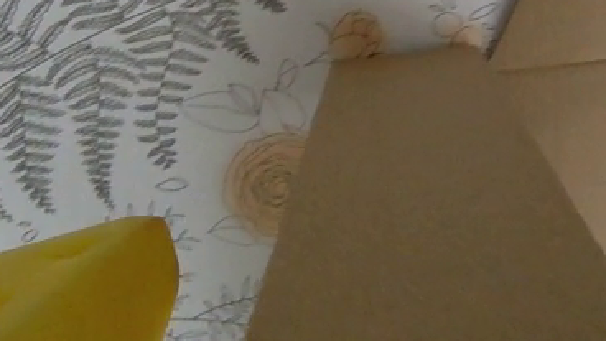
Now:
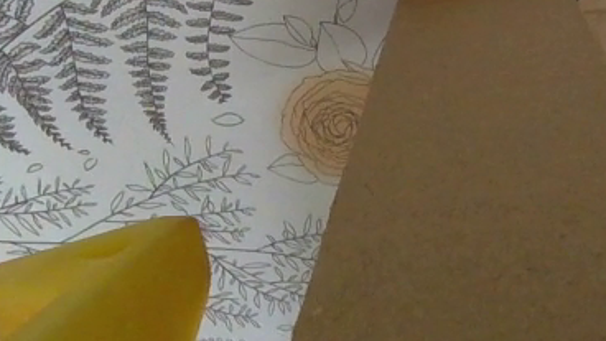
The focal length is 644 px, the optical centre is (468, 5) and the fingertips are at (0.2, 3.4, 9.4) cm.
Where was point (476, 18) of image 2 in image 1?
[403, 77]
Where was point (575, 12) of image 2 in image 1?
[486, 68]
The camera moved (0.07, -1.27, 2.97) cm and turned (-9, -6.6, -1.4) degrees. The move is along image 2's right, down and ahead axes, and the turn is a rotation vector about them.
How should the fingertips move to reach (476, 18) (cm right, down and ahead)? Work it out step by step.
Same point in image 1: (403, 77)
Lens distortion: small
Without the rotation = (403, 77) rotated by (9, 6.6, 1.4) degrees = (477, -25)
Disparity in y = -25 − 18 = -43 px
Pixels from centre = -25 − 5 = -30 px
Depth = (focal length × move down − pixels from centre × move ahead) ÷ disparity = (644 × (-1.27) − (-30) × 2.97) ÷ (-43) = (-817.88 − (-89.1)) ÷ (-43) = -728.78 ÷ (-43) = 16.9 cm
Right of the camera = (x − centre x) × depth ÷ focal length = (476 − 468) × 16.9 ÷ 644 = 0.2 cm
Down from the camera = (y − centre y) × depth ÷ focal length = (18 − 5) × 16.9 ÷ 644 = 0.3 cm
From the fingertips = (right, down, depth) − fingertips = (0.2, 0.3, 16.9) − (0.2, 3.4, 9.4) = (0.0, -3.1, 7.5) cm
If I closed now, would that point be between the fingertips? no
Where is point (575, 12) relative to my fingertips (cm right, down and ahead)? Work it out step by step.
Same point in image 1: (486, 68)
Lens distortion: small
Without the rotation = (486, 68) rotated by (9, 6.6, 1.4) degrees = (560, -32)
Disparity in y = -32 − 12 = -44 px
Pixels from centre = -32 − 5 = -37 px
Depth = (focal length × move down − pixels from centre × move ahead) ÷ disparity = (644 × (-1.27) − (-37) × 2.97) ÷ (-44) = (-817.88 − (-109.89)) ÷ (-44) = -707.99 ÷ (-44) = 16.1 cm
Right of the camera = (x − centre x) × depth ÷ focal length = (575 − 468) × 16.1 ÷ 644 = 2.7 cm
Down from the camera = (y − centre y) × depth ÷ focal length = (12 − 5) × 16.1 ÷ 644 = 0.2 cm
From the fingertips = (right, down, depth) − fingertips = (2.7, 0.2, 16.1) − (0.2, 3.4, 9.4) = (2.5, -3.2, 6.7) cm
If I closed now, would that point be between the fingertips? no
